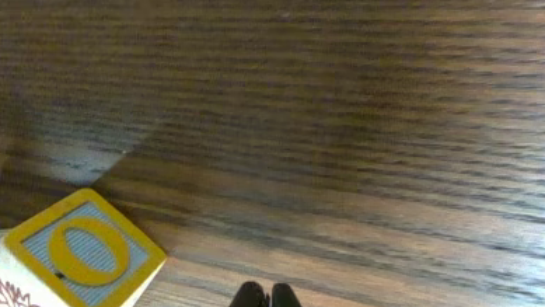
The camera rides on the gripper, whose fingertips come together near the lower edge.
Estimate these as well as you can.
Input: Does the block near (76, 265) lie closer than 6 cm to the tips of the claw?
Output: Yes
